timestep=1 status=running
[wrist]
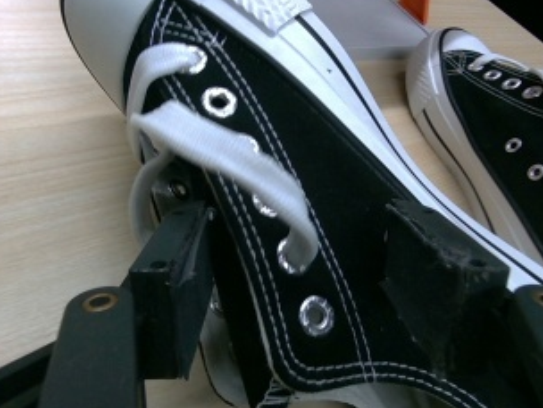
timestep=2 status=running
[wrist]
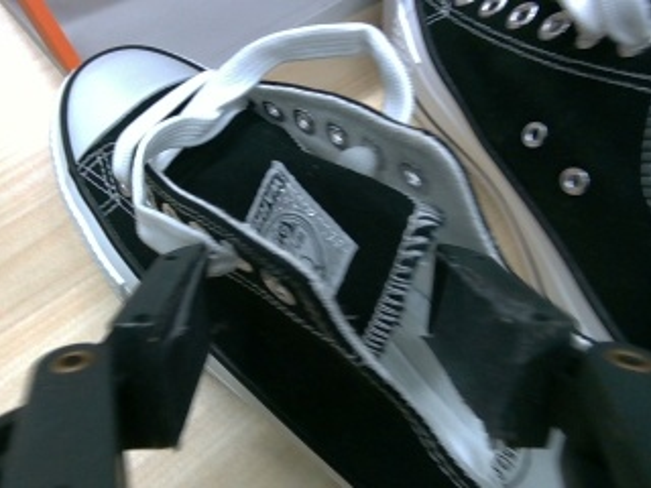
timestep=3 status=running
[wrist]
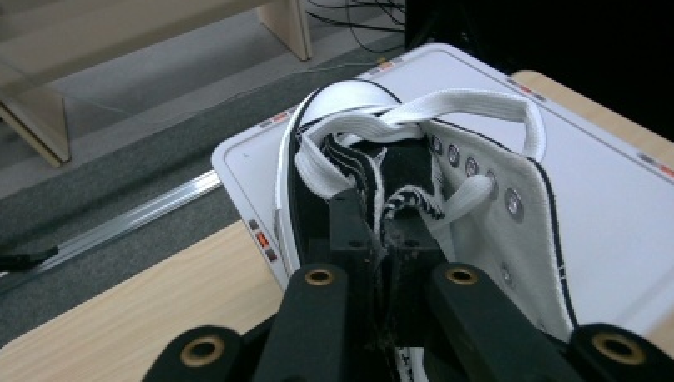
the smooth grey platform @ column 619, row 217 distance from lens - 21.3 centimetres.
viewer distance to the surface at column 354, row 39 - 198.3 centimetres.
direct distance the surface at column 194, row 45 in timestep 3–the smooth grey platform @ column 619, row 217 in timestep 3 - 231.1 centimetres.
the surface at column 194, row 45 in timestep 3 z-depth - 210.9 centimetres.
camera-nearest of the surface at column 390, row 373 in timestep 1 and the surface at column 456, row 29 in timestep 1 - The surface at column 390, row 373 in timestep 1.
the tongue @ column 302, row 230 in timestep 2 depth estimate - 12.5 centimetres.
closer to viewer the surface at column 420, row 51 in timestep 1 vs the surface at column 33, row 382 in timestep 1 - The surface at column 33, row 382 in timestep 1.
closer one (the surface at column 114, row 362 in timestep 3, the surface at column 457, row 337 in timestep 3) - The surface at column 457, row 337 in timestep 3.
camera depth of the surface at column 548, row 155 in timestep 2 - 15.0 centimetres.
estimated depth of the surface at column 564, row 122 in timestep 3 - 26.2 centimetres.
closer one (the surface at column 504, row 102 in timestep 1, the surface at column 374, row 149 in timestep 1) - The surface at column 374, row 149 in timestep 1.
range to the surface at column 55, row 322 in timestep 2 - 16.2 centimetres.
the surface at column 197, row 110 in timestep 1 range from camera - 9.8 centimetres.
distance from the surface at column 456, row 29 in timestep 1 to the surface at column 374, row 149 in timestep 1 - 26.2 centimetres.
